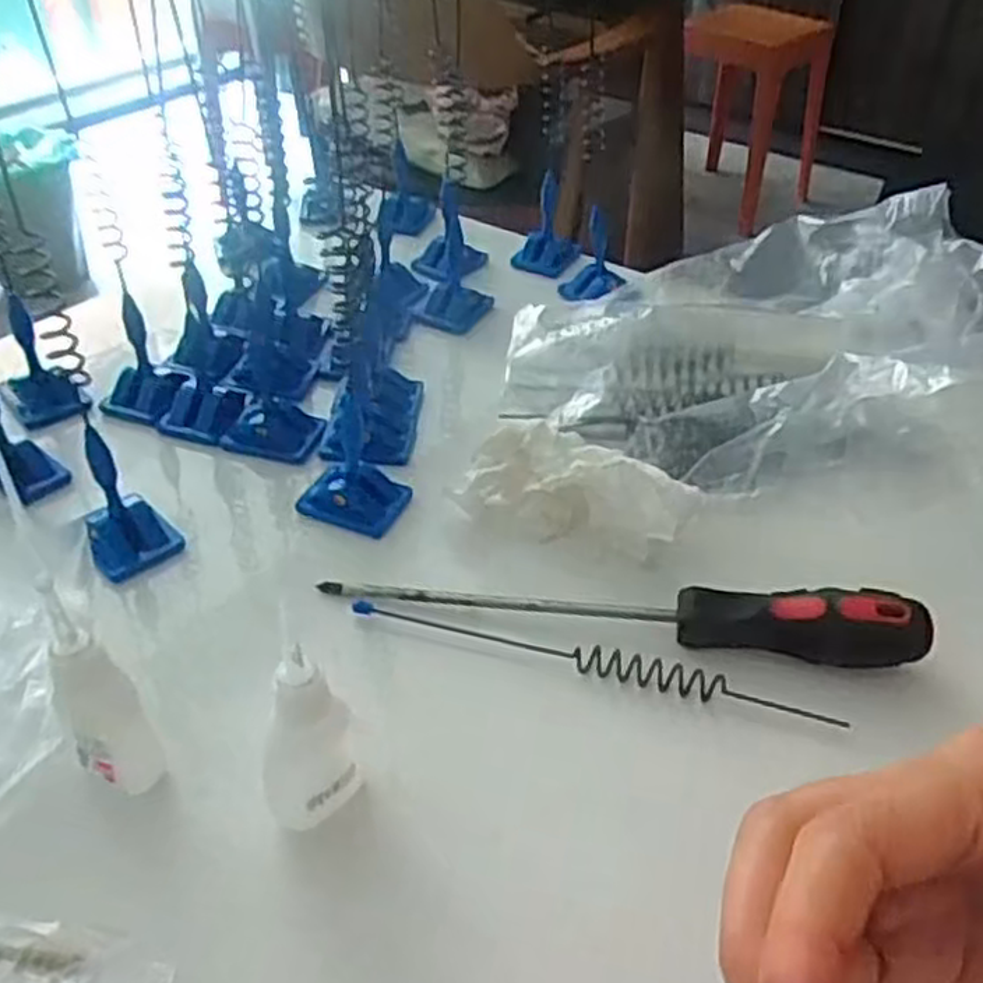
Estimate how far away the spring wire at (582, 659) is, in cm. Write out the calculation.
Opposite edges: (351, 605), (845, 721)
True size ≈ 19.7 cm
Size in pixels = √((845 − 351)² + (721 − 605)²) = 507 px
Focal length ≈ 930 px
Depth = focal length × true size ÷ size in pixels = 930 × 19.7 ÷ 507 = 36.1 cm
